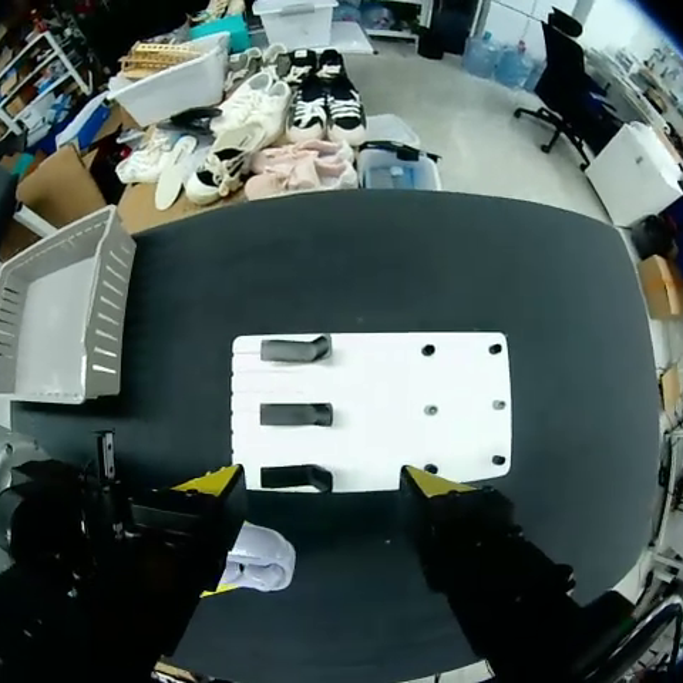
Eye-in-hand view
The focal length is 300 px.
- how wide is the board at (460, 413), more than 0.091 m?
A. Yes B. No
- A
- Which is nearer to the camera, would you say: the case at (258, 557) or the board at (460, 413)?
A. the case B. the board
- A
